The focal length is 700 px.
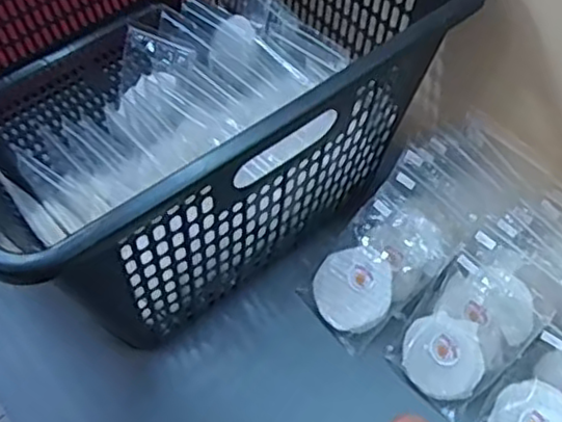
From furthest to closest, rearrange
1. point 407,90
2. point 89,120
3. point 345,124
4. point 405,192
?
point 89,120, point 405,192, point 407,90, point 345,124

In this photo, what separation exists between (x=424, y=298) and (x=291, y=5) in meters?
0.343

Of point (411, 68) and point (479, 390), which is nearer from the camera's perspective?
point (411, 68)

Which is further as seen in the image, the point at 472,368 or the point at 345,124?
the point at 472,368

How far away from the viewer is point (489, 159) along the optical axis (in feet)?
2.148

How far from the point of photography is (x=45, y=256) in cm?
40.7

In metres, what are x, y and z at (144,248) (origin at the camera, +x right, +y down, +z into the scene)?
(-0.094, 0.026, 0.490)

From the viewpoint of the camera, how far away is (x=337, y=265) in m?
0.704

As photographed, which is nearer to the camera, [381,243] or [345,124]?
[345,124]

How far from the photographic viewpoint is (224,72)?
0.755 metres

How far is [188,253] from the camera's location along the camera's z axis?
0.543 m

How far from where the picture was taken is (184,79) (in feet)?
2.484

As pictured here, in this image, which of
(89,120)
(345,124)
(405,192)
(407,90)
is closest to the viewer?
(345,124)

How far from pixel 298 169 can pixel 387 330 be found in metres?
0.217

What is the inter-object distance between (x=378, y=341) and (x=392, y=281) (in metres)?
0.059

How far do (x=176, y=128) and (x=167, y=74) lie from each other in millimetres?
66

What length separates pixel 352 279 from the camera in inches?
27.30

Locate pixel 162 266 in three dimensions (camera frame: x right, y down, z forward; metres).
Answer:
(-0.090, 0.041, 0.536)

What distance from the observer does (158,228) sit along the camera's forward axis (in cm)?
47.5

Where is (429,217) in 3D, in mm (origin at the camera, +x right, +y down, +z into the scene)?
(142, 6, 668)

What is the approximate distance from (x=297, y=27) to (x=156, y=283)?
0.343 meters

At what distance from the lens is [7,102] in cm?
88.0

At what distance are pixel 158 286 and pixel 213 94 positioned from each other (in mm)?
252
